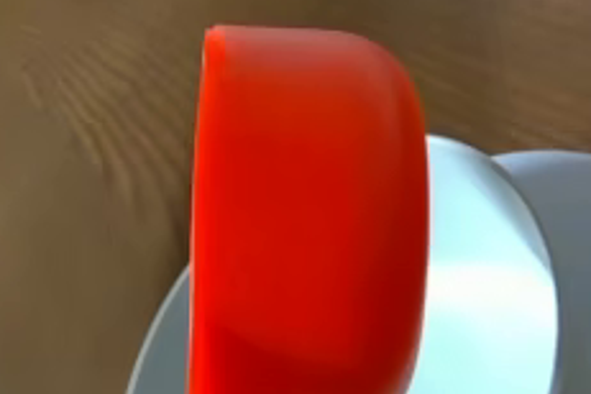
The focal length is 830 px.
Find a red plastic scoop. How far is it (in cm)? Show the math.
Location: (313, 152)
Edges: (193, 303), (421, 313)
Size in the image = √((421 - 193)² + (313 - 303)²) = 228 px
Physical size ≈ 2.7 cm
Distance from the camera = focal length · physical size / size in the image = 830 · 2.7 / 228 = 9.8 cm
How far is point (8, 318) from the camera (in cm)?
51.9
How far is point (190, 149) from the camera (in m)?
0.44
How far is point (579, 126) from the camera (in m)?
0.26
